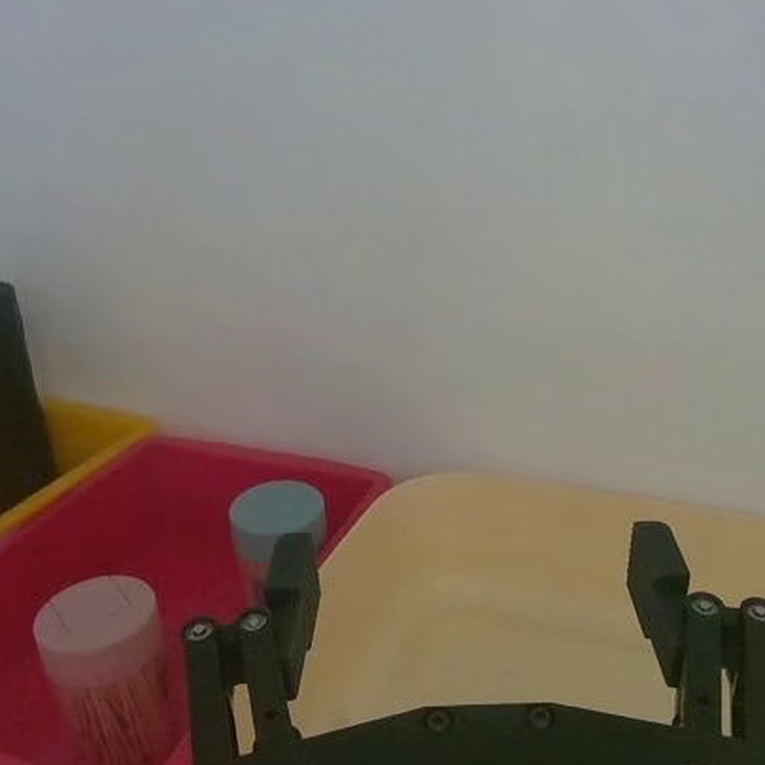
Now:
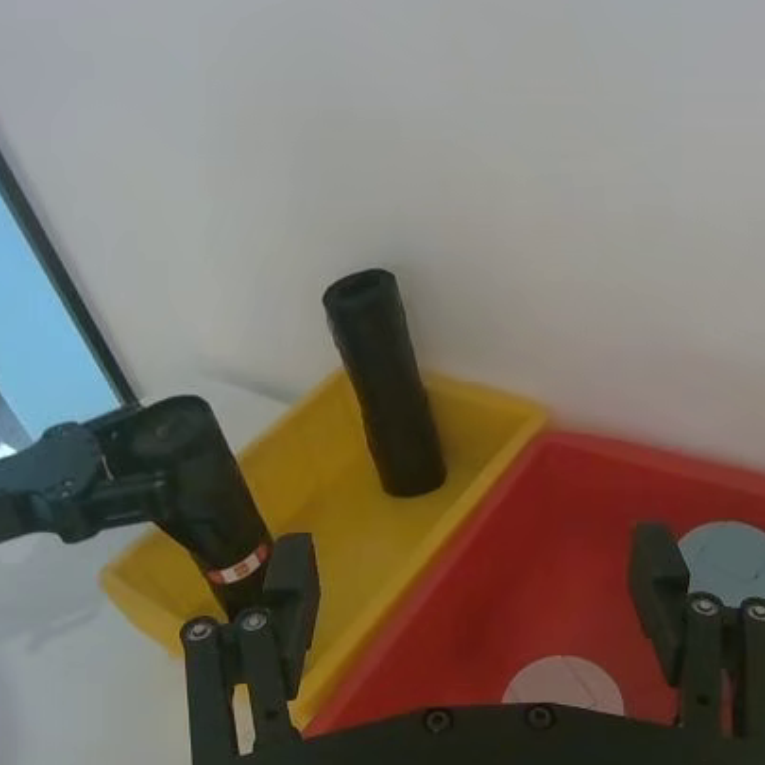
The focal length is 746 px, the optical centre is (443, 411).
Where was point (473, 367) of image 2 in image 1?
[92, 388]
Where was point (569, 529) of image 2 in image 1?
[171, 533]
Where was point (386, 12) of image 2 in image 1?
[13, 51]
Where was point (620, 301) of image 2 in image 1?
[212, 313]
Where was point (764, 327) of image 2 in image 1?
[318, 330]
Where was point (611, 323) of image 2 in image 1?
[206, 335]
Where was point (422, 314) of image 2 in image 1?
[44, 336]
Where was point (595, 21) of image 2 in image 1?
[180, 76]
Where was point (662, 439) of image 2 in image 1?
[254, 443]
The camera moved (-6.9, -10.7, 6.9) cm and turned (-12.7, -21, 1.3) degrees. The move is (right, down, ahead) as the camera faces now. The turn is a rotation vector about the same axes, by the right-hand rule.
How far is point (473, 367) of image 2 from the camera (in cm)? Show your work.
In image 1: (92, 388)
Lens distortion: small
Without the rotation = (92, 388) rotated by (12.7, 21, -1.3) degrees = (382, 232)
Shift in y = 232 - 367 = -135 px
Pixels from centre = 232 - 411 = -179 px
Depth = (focal length * move down - pixels from centre * move ahead) / shift = (746 * (-10.7) - (-179) * 6.9) / (-135) = (-7982.2 - (-1235.1)) / (-135) = -6747.1 / (-135) = 50.0 cm
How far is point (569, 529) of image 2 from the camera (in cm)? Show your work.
In image 1: (171, 533)
Lens distortion: small
Without the rotation = (171, 533) rotated by (12.7, 21, -1.3) degrees = (459, 365)
Shift in y = 365 - 529 = -164 px
Pixels from centre = 365 - 411 = -46 px
Depth = (focal length * move down - pixels from centre * move ahead) / shift = (746 * (-10.7) - (-46) * 6.9) / (-164) = (-7982.2 - (-317.4)) / (-164) = -7664.8 / (-164) = 46.7 cm
